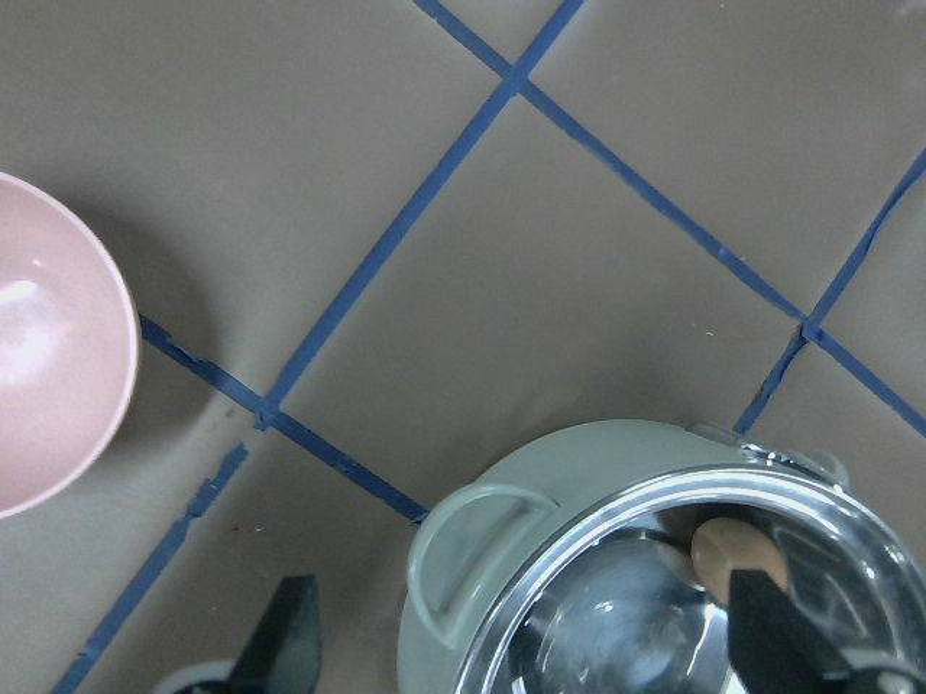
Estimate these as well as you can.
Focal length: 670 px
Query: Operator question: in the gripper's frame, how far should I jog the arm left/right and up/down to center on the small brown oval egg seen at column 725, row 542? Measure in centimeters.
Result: 13.0 cm right / 7.1 cm down
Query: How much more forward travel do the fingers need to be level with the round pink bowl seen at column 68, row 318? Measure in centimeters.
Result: About 19.5 cm
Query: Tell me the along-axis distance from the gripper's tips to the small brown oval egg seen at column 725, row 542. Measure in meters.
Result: About 0.201 m
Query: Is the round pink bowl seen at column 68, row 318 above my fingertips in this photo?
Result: Yes
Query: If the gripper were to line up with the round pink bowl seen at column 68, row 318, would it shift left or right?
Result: Left
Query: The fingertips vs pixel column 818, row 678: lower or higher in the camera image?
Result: Higher
